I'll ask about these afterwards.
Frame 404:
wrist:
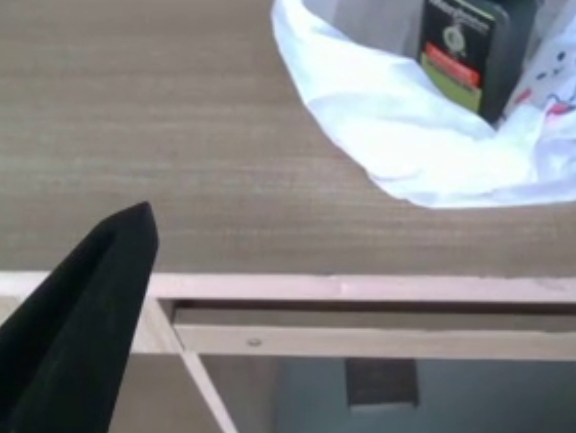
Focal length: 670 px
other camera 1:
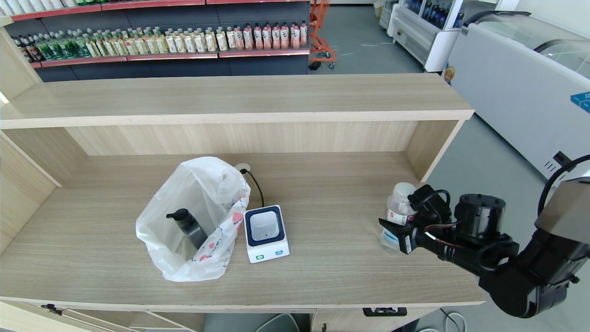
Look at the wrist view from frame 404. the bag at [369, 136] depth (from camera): 382 mm
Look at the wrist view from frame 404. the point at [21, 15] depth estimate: 530 mm
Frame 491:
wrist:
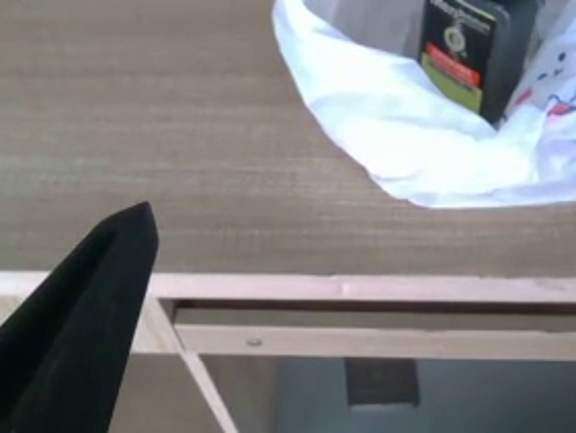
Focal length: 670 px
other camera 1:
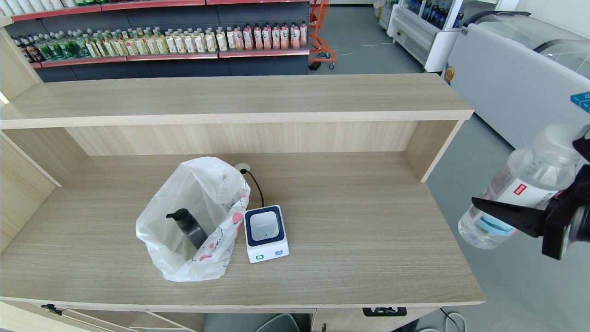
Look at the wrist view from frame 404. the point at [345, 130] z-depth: 396 mm
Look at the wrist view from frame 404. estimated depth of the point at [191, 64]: 487 mm
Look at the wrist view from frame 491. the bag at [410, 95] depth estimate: 360 mm
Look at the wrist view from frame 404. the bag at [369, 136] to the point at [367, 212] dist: 47 mm
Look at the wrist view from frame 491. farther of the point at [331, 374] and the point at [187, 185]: the point at [331, 374]
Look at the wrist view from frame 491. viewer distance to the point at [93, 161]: 440 mm
